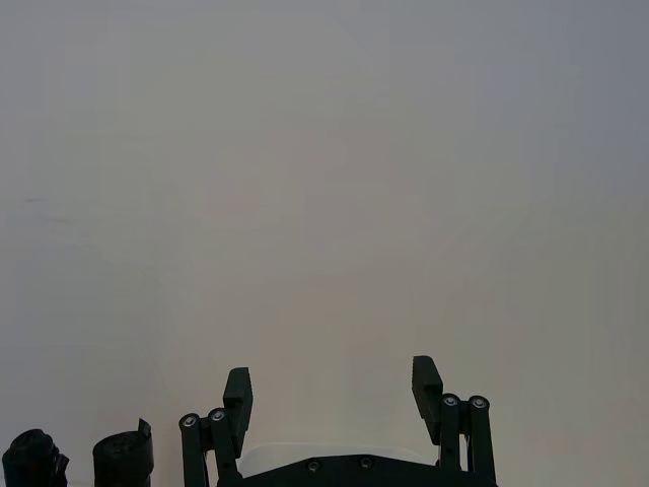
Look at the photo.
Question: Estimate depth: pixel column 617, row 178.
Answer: 39.1 cm

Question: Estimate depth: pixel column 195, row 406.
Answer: 48.3 cm

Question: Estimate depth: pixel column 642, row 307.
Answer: 40.8 cm

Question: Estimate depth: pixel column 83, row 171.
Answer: 45.4 cm

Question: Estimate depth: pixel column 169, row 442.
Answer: 49.4 cm

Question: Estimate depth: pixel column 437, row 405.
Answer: 14.0 cm

